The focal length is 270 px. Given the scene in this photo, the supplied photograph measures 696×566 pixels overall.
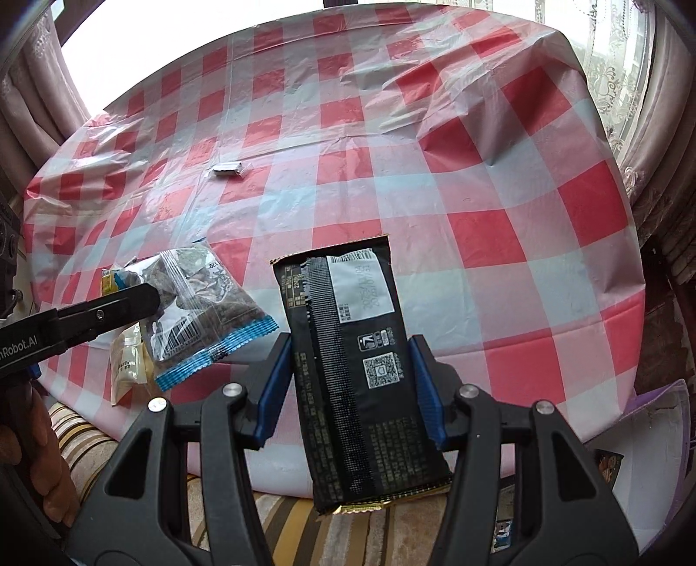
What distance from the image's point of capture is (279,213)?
0.23 m

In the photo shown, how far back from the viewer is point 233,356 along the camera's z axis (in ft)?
0.55

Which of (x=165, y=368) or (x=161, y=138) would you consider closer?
(x=165, y=368)

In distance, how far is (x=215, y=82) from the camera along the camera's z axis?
0.35 metres

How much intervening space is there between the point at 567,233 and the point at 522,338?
4.01 inches

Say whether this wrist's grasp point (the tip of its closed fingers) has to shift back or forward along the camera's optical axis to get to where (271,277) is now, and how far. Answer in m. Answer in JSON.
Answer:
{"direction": "forward", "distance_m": 0.071}

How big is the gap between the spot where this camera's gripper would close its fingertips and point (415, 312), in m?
0.06

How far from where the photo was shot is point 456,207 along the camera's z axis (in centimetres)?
21.3

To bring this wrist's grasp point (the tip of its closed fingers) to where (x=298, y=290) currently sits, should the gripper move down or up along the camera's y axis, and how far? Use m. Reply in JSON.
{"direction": "up", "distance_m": 0.027}

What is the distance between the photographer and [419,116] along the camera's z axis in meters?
0.26

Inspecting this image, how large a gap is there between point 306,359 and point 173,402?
0.455 ft

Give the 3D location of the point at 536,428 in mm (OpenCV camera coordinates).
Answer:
(53, 46, 54)

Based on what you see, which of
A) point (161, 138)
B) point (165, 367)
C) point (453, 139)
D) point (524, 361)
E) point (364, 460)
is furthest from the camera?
point (161, 138)

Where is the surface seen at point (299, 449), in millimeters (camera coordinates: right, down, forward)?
(-31, 106, 132)

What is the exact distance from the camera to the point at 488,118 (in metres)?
0.20

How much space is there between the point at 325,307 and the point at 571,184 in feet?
0.71

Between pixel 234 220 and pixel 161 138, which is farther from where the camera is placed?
pixel 161 138

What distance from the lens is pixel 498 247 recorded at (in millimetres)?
187

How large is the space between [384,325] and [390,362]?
0.055 ft

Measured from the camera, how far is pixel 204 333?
130 mm

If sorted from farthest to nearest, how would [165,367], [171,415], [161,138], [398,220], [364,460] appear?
[161,138] → [398,220] → [165,367] → [364,460] → [171,415]

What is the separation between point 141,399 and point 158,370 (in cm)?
9.7

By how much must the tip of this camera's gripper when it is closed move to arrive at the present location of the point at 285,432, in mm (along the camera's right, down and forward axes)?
(-42, 62, 9)

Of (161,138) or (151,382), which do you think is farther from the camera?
(161,138)

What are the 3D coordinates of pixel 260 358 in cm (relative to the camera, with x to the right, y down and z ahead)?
(-6.2, 5.9, 16.6)

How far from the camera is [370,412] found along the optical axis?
96 mm

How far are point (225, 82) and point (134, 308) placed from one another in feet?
1.44
